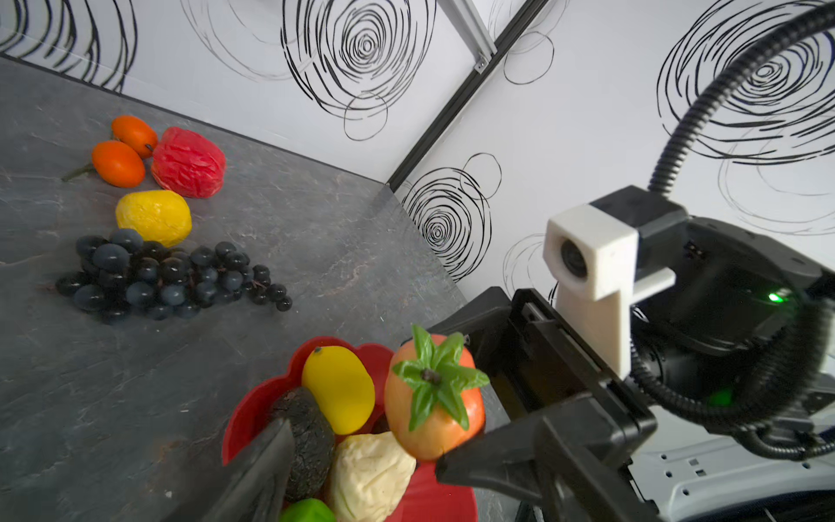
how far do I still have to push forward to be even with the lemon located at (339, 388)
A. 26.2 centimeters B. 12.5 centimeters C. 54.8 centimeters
B.
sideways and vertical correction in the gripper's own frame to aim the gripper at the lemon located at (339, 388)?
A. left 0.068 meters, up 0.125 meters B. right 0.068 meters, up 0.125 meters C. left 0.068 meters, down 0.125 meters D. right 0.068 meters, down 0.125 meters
C.
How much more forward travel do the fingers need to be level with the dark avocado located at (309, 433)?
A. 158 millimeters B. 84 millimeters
B.
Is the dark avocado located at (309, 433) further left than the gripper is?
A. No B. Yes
B.
